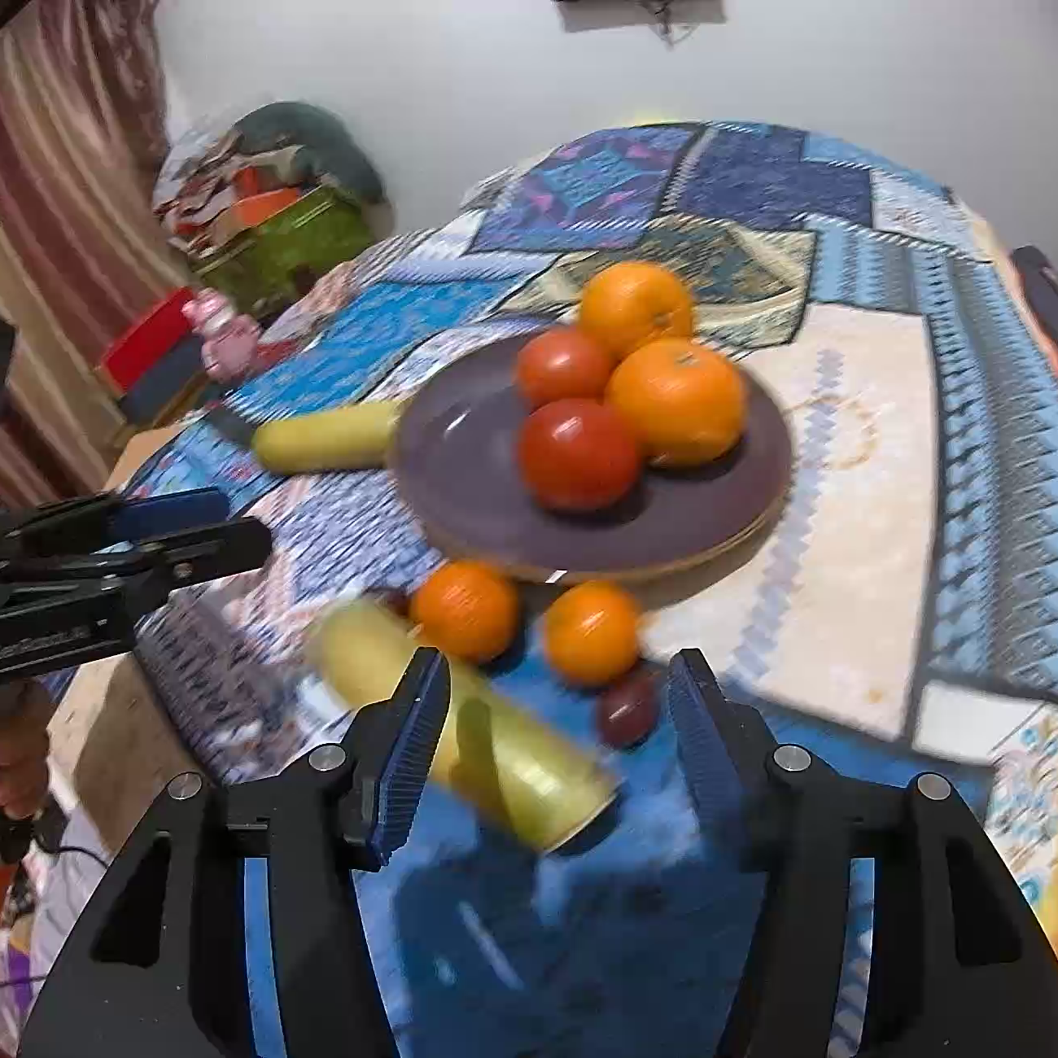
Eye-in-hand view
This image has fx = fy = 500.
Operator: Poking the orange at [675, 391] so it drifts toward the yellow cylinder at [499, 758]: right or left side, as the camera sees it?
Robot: right
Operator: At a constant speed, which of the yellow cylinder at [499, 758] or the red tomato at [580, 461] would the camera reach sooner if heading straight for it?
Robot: the yellow cylinder
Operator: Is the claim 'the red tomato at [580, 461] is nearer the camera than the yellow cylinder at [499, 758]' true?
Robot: no
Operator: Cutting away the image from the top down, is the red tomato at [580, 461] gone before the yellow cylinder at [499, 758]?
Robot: yes
